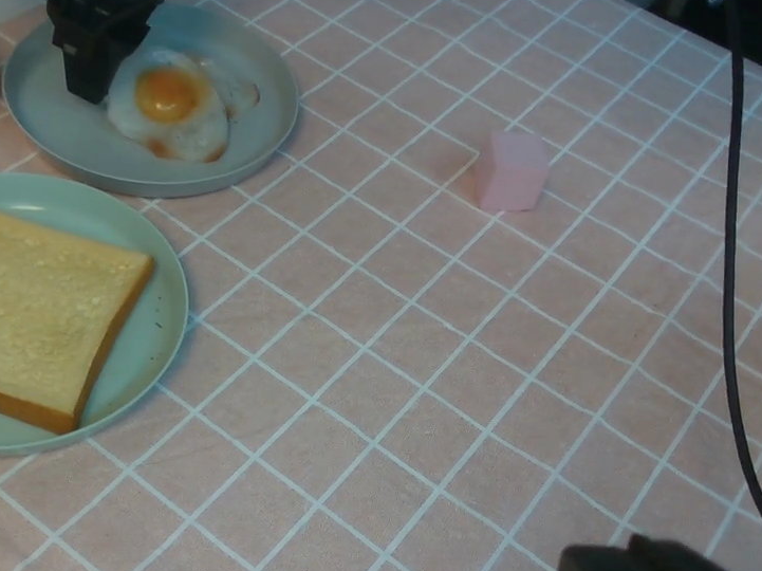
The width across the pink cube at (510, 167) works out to 4.7 cm.
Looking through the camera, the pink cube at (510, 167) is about 57.8 cm away.
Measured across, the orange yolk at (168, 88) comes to 3.9 cm.
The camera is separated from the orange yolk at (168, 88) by 57.8 cm.
